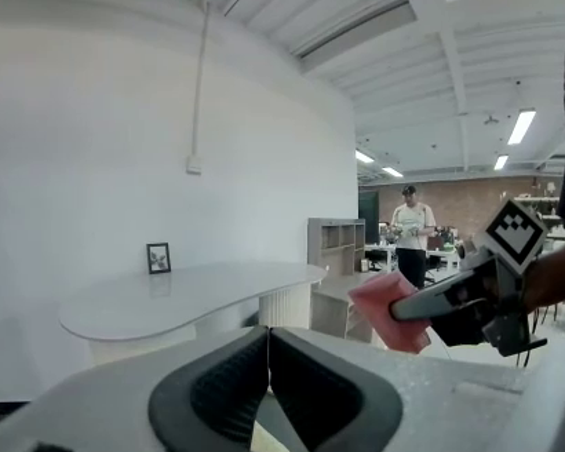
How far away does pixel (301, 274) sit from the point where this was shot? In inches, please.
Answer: 40.9
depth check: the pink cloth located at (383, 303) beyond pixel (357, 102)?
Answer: Nope.
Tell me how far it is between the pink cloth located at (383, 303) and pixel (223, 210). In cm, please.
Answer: 113.0
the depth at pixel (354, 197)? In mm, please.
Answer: 2418
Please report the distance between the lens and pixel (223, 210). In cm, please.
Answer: 123.8
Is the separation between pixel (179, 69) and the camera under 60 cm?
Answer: Nope.
